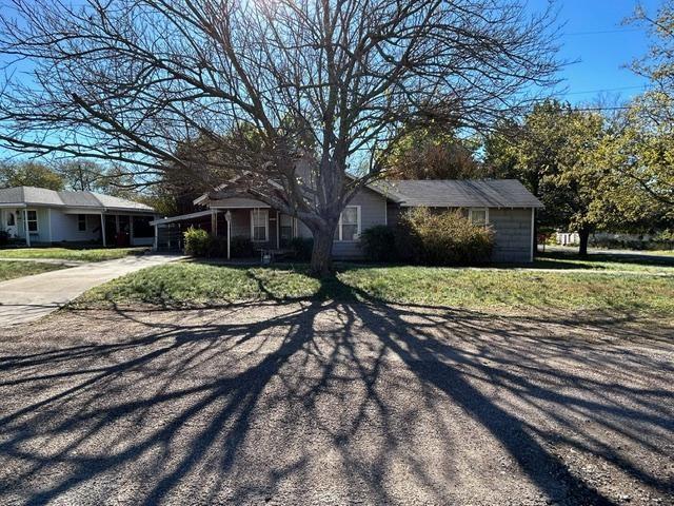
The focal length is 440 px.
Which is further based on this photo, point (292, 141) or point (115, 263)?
point (115, 263)

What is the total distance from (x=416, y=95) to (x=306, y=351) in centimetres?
700

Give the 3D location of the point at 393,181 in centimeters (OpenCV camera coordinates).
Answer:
(235, -297, 1823)

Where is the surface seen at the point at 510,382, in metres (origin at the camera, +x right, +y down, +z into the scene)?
(1.77, 1.32, 4.48)

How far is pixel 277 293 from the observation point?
10.1 m

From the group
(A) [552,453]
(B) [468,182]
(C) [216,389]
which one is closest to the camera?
(A) [552,453]

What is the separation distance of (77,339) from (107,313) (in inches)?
79.9

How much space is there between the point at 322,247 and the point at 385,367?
290 inches

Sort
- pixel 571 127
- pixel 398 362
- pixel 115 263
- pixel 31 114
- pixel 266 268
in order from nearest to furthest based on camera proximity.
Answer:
pixel 398 362 < pixel 31 114 < pixel 571 127 < pixel 266 268 < pixel 115 263

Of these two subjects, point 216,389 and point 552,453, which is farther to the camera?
point 216,389

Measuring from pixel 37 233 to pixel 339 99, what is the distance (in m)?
26.2

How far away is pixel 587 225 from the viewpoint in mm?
23156

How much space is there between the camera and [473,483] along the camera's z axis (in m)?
2.69

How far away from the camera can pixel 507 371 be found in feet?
15.8

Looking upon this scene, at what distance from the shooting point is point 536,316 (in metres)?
7.96

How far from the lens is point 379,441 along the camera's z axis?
10.6 ft

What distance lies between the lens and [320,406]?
387cm

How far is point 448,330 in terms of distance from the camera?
6840 mm

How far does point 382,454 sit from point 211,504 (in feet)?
3.84

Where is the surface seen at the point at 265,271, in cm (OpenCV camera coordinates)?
(-217, 56, 1334)

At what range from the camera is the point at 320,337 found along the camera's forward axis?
6.34m

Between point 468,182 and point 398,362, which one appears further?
point 468,182

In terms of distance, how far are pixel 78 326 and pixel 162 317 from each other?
1299 millimetres
